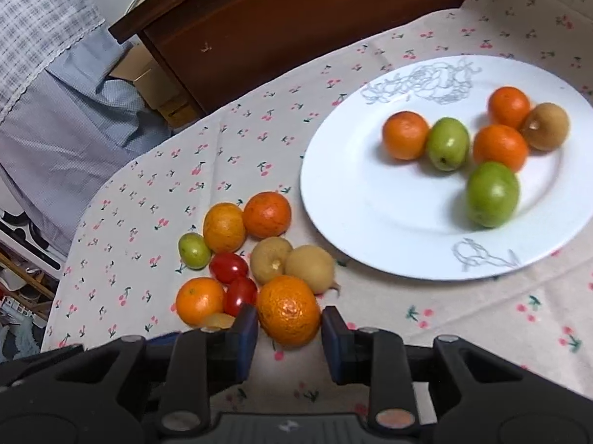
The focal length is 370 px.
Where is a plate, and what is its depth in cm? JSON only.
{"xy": [394, 215], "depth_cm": 20.5}
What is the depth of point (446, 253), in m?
0.166
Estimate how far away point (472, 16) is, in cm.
30.5
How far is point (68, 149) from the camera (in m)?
0.588
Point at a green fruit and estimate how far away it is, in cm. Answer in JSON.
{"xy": [492, 187], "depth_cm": 15.5}
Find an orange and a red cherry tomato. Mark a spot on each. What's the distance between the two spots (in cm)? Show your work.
Orange: pixel (288, 306), depth ≈ 14.5 cm
Red cherry tomato: pixel (242, 291), depth ≈ 21.5 cm
Offset across the image ≈ 2.8 cm
Depth offset = 21.5 − 14.5 = 7.0 cm
Straight-line distance = √(offset across the image² + depth offset²) = √(2.8² + 7.0²) = 7.5 cm
